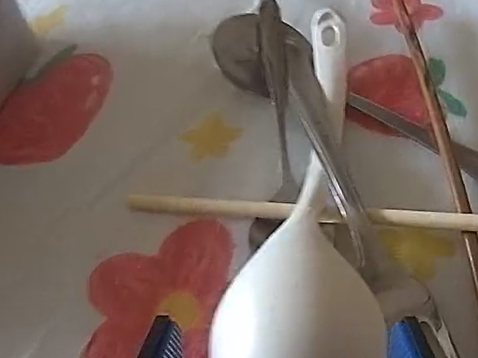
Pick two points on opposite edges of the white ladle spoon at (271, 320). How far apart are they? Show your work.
True size: about 4.6 cm
Opposite edges: (210, 345), (364, 282)
Apparent size = sqrt((364 - 210)^2 + (345 - 282)^2) = 166 px
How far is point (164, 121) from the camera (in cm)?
22.6
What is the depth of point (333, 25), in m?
0.223
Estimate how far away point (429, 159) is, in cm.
19.7
